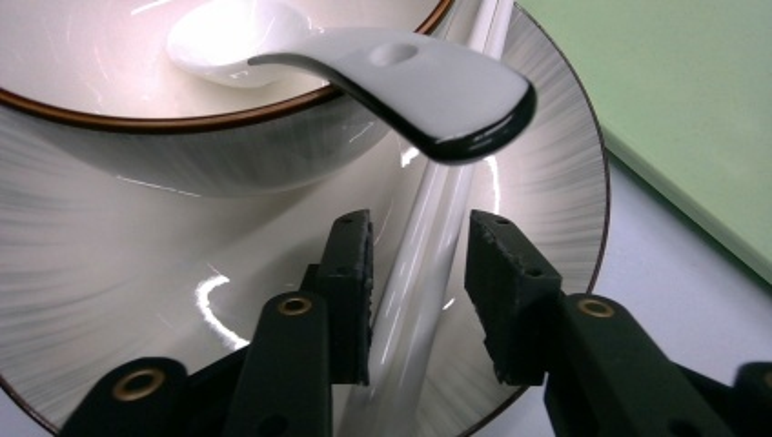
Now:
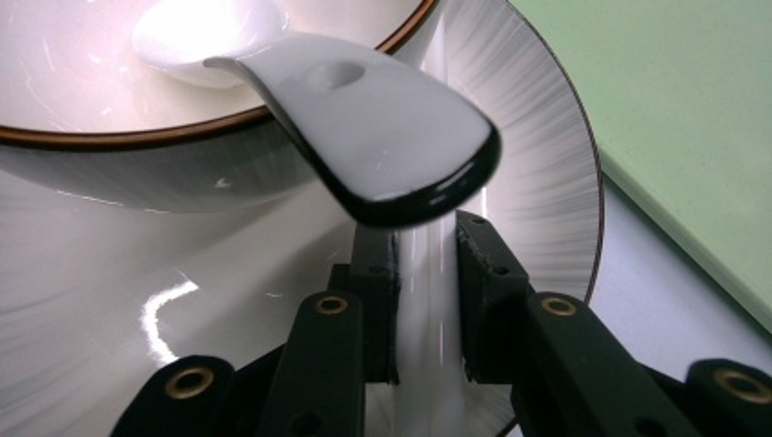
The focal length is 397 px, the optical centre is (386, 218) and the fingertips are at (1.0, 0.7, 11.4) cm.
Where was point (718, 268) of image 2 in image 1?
[717, 227]
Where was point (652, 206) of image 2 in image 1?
[652, 174]
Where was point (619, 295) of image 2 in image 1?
[627, 258]
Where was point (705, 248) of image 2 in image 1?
[704, 209]
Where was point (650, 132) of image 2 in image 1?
[646, 107]
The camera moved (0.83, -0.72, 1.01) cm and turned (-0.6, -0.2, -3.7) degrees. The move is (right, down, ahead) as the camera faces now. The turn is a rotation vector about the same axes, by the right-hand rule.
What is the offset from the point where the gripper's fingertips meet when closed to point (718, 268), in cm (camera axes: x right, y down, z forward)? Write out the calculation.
Match in image 1: (717, 227)
Lens distortion: small
Without the rotation = (717, 227) rotated by (0.6, 0.2, 3.7) degrees = (718, 244)
Parallax in y = 244 - 268 = -24 px
Pixels from centre = 244 - 218 = 26 px
Depth = (focal length * move down - pixels from centre * move ahead) / parallax = (397 * (-0.72) - 26 * 1.01) / (-24) = (-285.84 - 26.26) / (-24) = -312.1 / (-24) = 13.0 cm
Right of the camera = (x - centre x) * depth / focal length = (718 - 386) * 13.0 / 397 = 10.9 cm
Down from the camera = (y - centre y) * depth / focal length = (268 - 218) * 13.0 / 397 = 1.6 cm
Offset = (right, down, depth) - fingertips = (10.9, 1.6, 13.0) - (1.0, 0.7, 11.4) = (9.9, 0.9, 1.6) cm
Between the fingers? no
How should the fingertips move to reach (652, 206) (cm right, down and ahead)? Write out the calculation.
Match in image 1: (652, 174)
Lens distortion: small
Without the rotation = (652, 174) rotated by (0.6, 0.2, 3.7) degrees = (657, 187)
Parallax in y = 187 - 206 = -19 px
Pixels from centre = 187 - 218 = -31 px
Depth = (focal length * move down - pixels from centre * move ahead) / parallax = (397 * (-0.72) - (-31) * 1.01) / (-19) = (-285.84 - (-31.31)) / (-19) = -254.53 / (-19) = 13.4 cm
Right of the camera = (x - centre x) * depth / focal length = (652 - 386) * 13.4 / 397 = 9.0 cm
Down from the camera = (y - centre y) * depth / focal length = (206 - 218) * 13.4 / 397 = -0.4 cm
Offset = (right, down, depth) - fingertips = (9.0, -0.4, 13.4) - (1.0, 0.7, 11.4) = (8.0, -1.1, 2.0) cm
Between the fingers? no
